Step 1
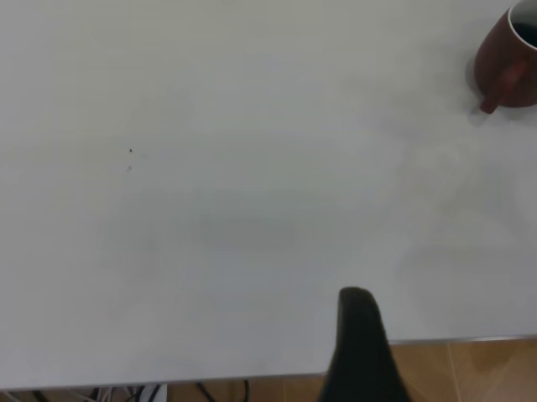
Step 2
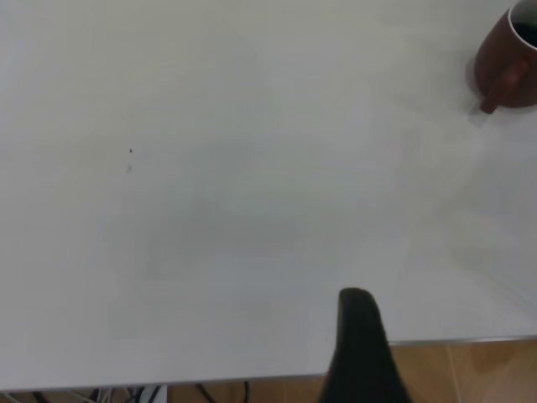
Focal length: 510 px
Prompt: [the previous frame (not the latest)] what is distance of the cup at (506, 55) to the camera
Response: 52.5 cm.

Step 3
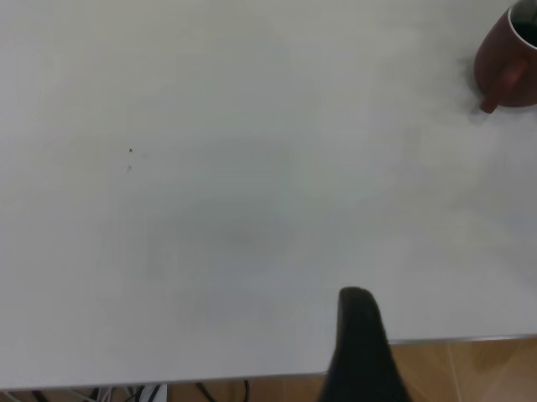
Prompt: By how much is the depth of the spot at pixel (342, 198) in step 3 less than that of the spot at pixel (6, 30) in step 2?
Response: 8.4 cm.

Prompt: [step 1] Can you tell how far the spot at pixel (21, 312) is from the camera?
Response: 46.4 cm.

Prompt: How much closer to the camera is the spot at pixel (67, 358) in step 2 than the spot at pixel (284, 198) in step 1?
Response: 7.2 cm.

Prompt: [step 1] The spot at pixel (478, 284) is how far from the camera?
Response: 48.6 cm.

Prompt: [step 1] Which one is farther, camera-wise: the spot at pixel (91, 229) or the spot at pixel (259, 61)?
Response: The spot at pixel (259, 61).

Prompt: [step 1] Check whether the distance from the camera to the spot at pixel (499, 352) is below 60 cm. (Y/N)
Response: N.

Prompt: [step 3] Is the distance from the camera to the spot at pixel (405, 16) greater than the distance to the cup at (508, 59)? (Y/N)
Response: Y.

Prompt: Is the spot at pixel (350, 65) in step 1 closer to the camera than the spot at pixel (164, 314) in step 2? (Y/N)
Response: N.

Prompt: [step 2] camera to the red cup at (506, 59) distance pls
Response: 52.7 cm.

